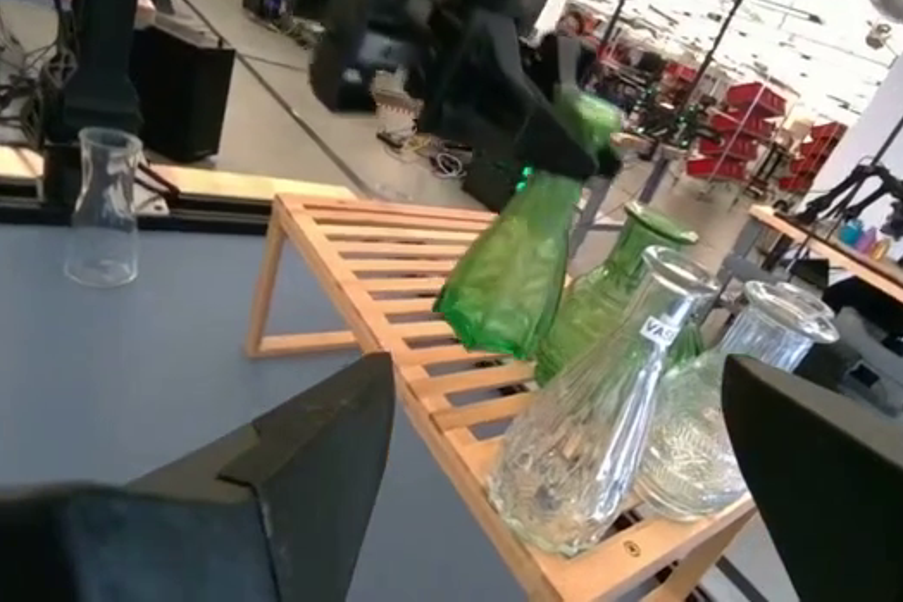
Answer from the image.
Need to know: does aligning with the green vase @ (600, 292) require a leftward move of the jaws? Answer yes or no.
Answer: No
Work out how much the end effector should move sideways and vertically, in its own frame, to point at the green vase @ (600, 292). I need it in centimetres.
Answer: right 4.1 and down 6.5
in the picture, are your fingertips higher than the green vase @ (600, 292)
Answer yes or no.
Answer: No
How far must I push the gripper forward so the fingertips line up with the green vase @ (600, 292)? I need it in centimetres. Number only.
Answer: 21.6
